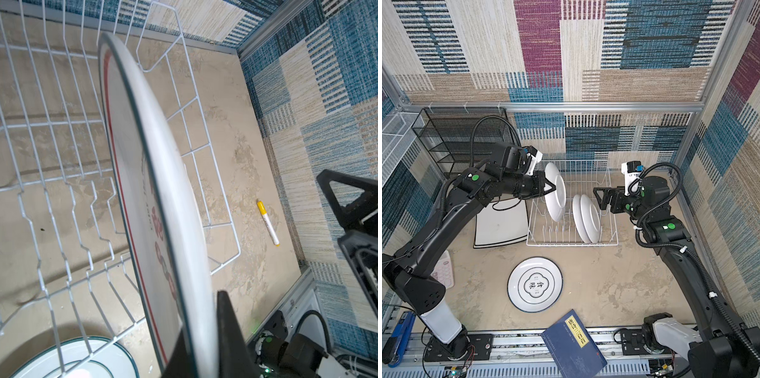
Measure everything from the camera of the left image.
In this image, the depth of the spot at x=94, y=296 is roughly 36 cm.
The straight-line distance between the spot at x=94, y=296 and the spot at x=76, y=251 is 7 cm.
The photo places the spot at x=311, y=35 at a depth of 53 cm.
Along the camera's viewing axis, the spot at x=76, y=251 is 36 cm out.
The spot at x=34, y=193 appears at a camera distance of 34 cm.
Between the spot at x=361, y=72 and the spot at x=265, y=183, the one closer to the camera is the spot at x=361, y=72.
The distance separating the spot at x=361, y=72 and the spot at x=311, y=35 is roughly 17 cm.
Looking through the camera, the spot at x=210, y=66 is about 59 cm away.
